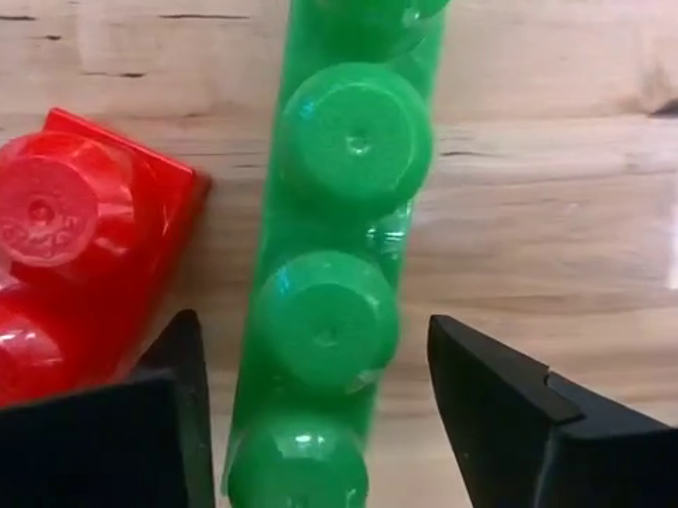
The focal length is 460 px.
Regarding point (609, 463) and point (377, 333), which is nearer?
point (609, 463)

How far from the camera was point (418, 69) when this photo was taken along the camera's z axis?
0.286 ft

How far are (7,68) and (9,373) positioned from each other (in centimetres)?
7.1

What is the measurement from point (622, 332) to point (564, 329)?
1.7 cm

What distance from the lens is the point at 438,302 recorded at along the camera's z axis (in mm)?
120

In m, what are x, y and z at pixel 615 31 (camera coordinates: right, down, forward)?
(0.069, -0.055, 0.115)

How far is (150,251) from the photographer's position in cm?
8.7

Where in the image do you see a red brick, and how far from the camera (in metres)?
(50, 268), 0.075 metres

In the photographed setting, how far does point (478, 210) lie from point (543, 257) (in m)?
0.022

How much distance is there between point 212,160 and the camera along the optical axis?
0.109 meters

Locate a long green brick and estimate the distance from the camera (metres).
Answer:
[338, 254], 0.085 metres

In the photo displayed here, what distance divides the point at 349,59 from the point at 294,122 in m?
0.019

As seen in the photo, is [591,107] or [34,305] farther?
[591,107]

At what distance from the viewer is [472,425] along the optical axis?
0.083 meters

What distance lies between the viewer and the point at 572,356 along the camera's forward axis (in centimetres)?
12.6

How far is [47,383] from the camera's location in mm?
78

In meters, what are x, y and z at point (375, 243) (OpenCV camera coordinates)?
(0.007, -0.002, 0.089)

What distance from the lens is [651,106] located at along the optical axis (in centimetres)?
11.9

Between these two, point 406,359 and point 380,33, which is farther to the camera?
point 406,359
